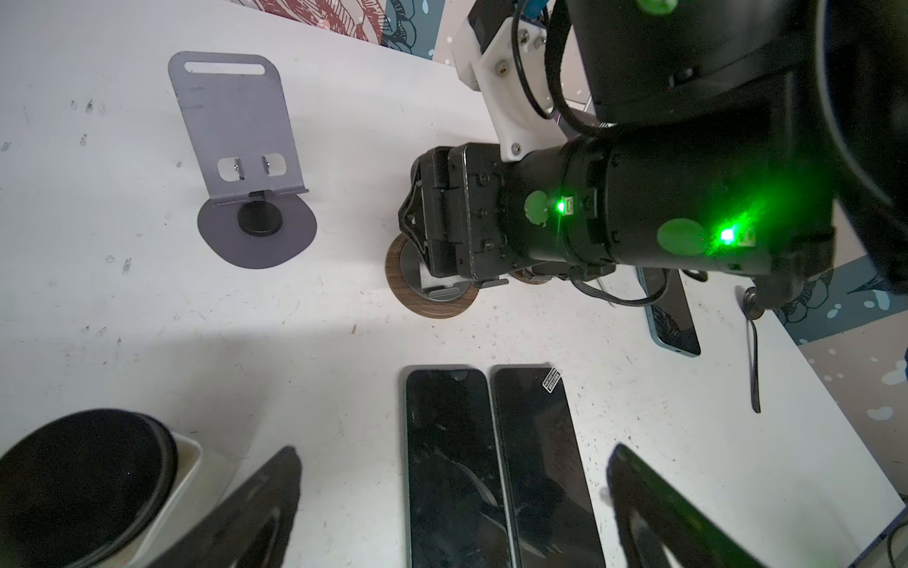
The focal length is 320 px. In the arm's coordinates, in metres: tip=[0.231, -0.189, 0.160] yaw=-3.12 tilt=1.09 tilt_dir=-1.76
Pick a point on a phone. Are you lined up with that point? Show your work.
Phone: at (458, 523)
Where the gripper would land if lowered straight down: (364, 484)
Offset right in the picture ~ 0.065 m
Offset up in the picture ~ -0.020 m
Picture right, in the arm's axes = (cos(yaw), sin(yaw)) = (cos(-3.12), sin(-3.12)) = (-1.000, -0.022)
Picture up, in the arm's axes = (-sin(yaw), cos(yaw)) = (0.022, -1.000)
Move = offset right * picture right + offset up * picture up = 0.065 * (-1.000, -0.022) + (-0.020) * (0.022, -1.000) = (-0.065, 0.019) m
Goal = tip + move = (0.231, -0.189) + (-0.065, 0.019) = (0.166, -0.170) m
Distance to move = sqrt((-0.065)**2 + 0.019**2) = 0.068 m
Lined up (within 0.02 m)? 0.068 >= 0.02, so no
